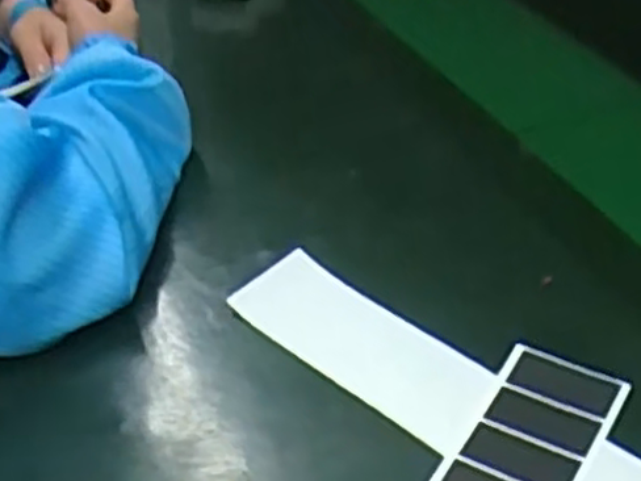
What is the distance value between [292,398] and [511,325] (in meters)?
0.131

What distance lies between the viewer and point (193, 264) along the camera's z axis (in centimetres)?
55.7

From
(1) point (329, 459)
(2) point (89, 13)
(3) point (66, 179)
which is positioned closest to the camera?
(1) point (329, 459)

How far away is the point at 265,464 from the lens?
1.421 ft

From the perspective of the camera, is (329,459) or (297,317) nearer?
(329,459)

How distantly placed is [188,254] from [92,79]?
0.139 metres

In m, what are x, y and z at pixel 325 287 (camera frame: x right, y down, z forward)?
(0.002, 0.027, 0.526)

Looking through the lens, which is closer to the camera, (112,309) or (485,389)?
(485,389)

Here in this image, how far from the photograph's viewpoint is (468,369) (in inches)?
18.79

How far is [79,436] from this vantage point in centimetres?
45.8

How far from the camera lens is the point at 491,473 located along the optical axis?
42.5 centimetres

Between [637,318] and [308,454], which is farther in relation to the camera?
[637,318]

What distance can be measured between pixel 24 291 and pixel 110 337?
6.1cm

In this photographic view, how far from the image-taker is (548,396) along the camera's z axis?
0.458 m

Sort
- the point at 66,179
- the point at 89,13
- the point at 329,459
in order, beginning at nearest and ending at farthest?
the point at 329,459 → the point at 66,179 → the point at 89,13

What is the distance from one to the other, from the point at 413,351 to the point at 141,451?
0.153 m

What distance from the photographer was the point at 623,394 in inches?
17.94

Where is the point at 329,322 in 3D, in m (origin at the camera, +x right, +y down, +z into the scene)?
(0.004, 0.045, 0.509)

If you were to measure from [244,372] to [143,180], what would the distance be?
0.496 ft

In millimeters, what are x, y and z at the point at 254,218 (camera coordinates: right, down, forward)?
(-44, -14, 605)

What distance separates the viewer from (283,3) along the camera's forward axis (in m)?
0.850

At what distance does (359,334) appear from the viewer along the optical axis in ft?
1.654

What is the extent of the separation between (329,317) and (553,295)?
12.3 cm
